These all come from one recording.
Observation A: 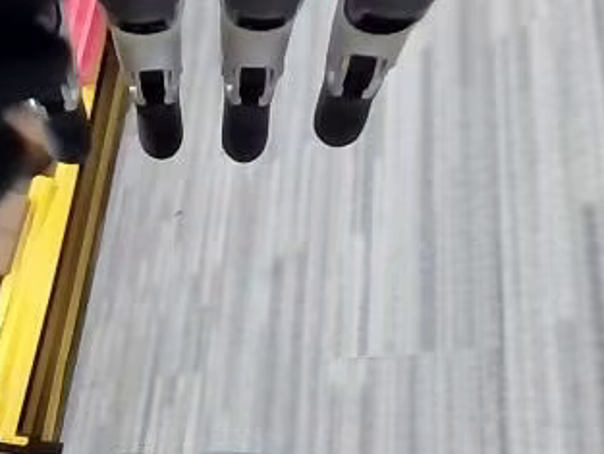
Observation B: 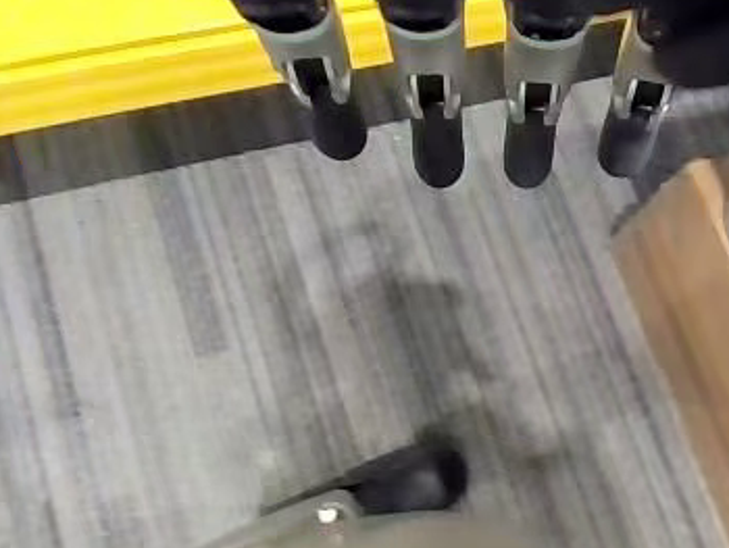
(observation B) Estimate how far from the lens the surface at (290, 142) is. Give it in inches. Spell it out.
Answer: Twenty-five inches.
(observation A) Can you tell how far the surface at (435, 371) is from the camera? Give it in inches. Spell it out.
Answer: Twenty-nine inches.
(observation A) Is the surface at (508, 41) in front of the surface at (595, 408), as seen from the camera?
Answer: No.
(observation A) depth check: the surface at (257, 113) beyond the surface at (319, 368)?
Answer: No.
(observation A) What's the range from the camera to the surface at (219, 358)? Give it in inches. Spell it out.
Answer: Thirty-nine inches.
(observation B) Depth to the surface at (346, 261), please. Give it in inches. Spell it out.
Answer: Twenty-four inches.
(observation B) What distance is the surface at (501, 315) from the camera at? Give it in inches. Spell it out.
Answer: Twenty-three inches.
